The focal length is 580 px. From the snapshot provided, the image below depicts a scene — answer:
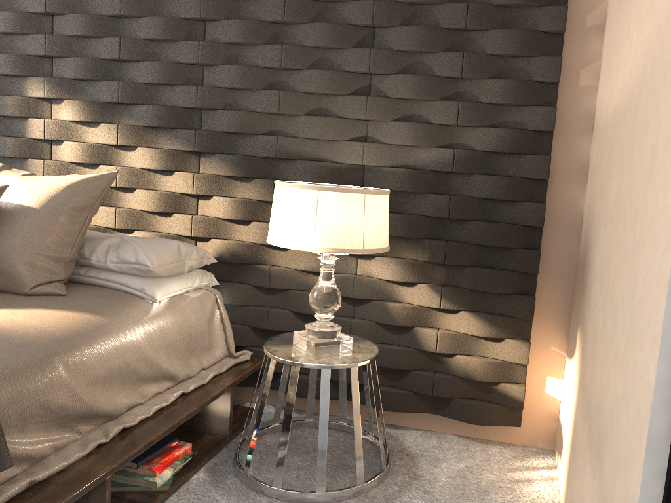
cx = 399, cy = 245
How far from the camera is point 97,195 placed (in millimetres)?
2273

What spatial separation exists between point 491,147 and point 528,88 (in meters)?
0.28

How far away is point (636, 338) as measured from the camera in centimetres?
123

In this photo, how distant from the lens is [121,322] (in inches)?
79.6

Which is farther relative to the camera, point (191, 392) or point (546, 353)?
point (546, 353)

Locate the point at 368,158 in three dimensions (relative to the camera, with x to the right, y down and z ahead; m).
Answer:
(-0.13, -0.38, 2.52)

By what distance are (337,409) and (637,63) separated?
1.99 metres

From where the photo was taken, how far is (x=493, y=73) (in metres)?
2.41

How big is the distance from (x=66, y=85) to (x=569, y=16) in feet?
7.70

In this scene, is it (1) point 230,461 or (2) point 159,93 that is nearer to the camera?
(1) point 230,461

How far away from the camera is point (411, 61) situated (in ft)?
8.13

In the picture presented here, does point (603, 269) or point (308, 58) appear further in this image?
point (308, 58)

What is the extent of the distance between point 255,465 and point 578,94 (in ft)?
6.53

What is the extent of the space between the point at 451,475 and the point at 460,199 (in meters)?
1.13

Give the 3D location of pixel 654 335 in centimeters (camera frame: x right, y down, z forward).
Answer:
(48, 17, 109)

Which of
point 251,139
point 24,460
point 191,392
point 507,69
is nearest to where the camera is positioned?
point 24,460

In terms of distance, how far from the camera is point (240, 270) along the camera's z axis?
8.92 ft

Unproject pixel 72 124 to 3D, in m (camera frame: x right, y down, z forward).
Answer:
(-1.59, -0.59, 2.80)

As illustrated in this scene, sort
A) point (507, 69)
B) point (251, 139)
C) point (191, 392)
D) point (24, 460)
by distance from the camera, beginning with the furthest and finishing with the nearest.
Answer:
point (251, 139) > point (507, 69) > point (191, 392) > point (24, 460)

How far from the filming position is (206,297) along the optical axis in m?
2.55

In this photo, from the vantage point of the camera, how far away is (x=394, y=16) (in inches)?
96.7

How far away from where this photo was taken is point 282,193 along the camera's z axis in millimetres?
2035

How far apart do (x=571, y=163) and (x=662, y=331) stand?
1.52m
